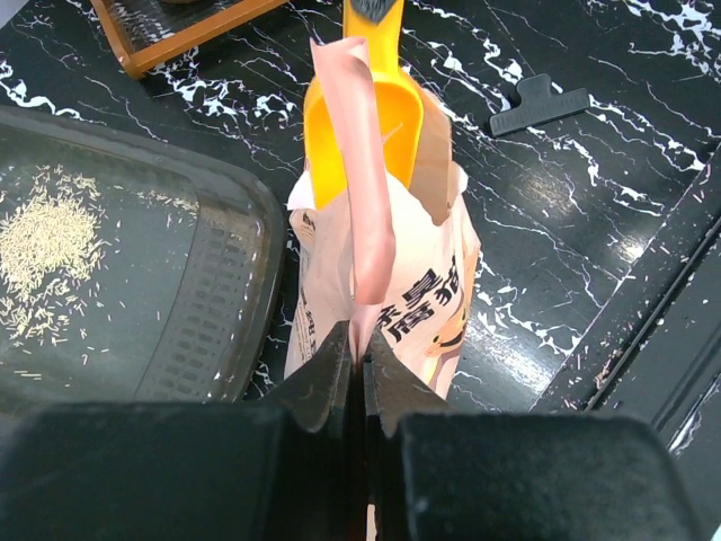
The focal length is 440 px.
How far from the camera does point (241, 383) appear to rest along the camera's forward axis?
328 millimetres

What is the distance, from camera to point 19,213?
439mm

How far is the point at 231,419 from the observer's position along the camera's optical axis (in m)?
0.033

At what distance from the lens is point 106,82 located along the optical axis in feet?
1.568

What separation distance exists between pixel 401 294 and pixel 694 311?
34.5cm

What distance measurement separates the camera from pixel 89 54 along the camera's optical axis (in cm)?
48.7

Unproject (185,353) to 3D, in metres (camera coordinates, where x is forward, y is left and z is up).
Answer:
(0.328, 0.133, -0.059)

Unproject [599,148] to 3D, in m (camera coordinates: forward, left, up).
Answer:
(0.420, -0.229, 0.122)

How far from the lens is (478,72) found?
1.459 feet

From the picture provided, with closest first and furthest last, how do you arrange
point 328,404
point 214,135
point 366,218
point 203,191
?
point 328,404
point 366,218
point 203,191
point 214,135

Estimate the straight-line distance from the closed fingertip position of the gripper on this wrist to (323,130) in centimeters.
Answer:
10.9

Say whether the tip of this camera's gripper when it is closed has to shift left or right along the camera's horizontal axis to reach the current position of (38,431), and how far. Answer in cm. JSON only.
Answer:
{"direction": "left", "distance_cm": 2.3}

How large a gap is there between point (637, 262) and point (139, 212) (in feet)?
1.559

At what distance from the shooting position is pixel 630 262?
1.302ft

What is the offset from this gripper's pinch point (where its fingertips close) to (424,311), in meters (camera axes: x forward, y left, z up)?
(0.052, -0.030, 0.002)

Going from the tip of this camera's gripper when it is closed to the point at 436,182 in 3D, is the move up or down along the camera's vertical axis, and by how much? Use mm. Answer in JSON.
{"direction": "up", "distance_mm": 61}

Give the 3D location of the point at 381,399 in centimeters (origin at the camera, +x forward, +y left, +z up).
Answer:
(8.2, -0.4, -2.3)

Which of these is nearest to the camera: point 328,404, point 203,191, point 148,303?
point 328,404

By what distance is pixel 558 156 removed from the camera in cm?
42.1

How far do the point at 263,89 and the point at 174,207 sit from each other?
0.511 ft

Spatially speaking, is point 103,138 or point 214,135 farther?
point 214,135

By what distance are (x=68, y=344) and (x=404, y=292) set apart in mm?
378

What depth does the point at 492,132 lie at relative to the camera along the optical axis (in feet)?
1.394

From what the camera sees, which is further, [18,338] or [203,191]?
[18,338]

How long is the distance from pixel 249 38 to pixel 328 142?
1.116 feet

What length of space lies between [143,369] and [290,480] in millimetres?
411

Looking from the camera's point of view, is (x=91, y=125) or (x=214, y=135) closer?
(x=91, y=125)
